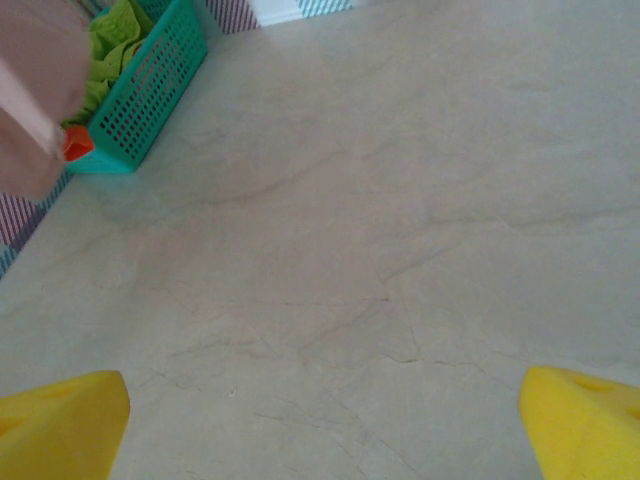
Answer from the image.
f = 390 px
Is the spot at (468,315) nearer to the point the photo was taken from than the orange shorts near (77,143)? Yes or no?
yes
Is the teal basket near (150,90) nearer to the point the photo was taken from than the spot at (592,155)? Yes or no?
no
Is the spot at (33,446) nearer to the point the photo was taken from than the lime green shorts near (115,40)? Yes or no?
yes
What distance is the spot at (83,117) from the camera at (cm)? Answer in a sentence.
The range from the camera to the spot at (83,117) is 50.9 centimetres.
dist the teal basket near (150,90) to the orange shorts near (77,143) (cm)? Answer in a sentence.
The straight-line distance between the teal basket near (150,90) and the orange shorts near (77,143) is 16.0 centimetres.
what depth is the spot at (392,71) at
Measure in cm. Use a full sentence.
The camera's distance to the spot at (392,71) comes out to 46.7 centimetres.
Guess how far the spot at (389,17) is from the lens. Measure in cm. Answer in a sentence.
Relative to the camera, the spot at (389,17) sits at a depth of 52.3 centimetres.
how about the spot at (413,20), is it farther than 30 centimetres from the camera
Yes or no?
yes
